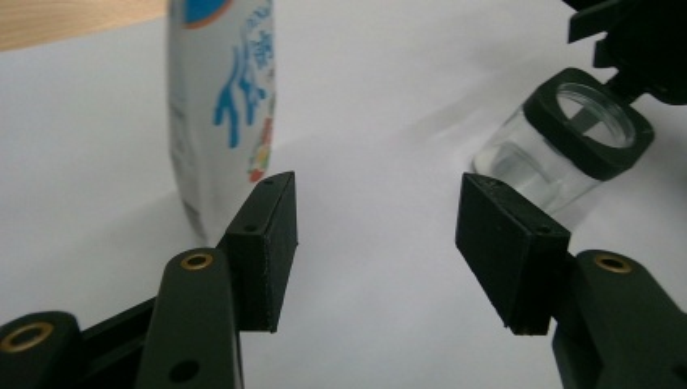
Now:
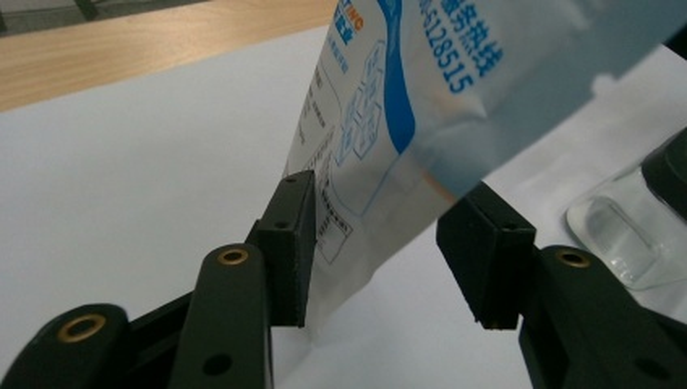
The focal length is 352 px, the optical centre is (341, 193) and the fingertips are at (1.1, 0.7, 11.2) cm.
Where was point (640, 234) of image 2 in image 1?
[542, 173]
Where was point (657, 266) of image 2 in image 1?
[558, 199]
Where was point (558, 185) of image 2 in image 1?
[467, 135]
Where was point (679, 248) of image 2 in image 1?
[573, 183]
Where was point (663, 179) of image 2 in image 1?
[543, 119]
